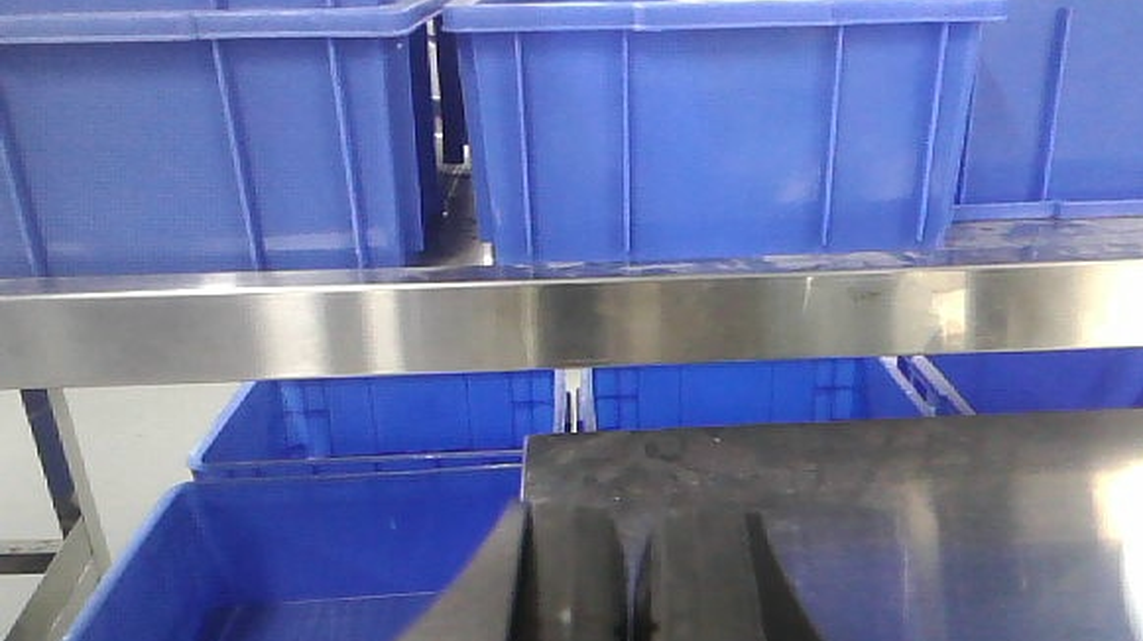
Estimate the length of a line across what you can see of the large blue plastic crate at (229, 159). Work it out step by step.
Actual span ≈ 16.1 cm
Edge pixels: (225, 12), (232, 270)
Apparent span = sqrt((232 - 225)^2 + (270 - 12)^2) = 258 px
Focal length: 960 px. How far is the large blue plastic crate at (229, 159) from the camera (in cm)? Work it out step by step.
Distance = focal length * actual span / apparent span = 960 * 16.1 / 258 = 59.9 cm
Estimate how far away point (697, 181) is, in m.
0.64
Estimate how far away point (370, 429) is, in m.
1.54
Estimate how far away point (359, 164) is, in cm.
61.9
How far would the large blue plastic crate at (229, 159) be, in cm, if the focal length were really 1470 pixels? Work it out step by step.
Distance = focal length * actual span / apparent span = 1470 * 16.1 / 258 = 91.7 cm
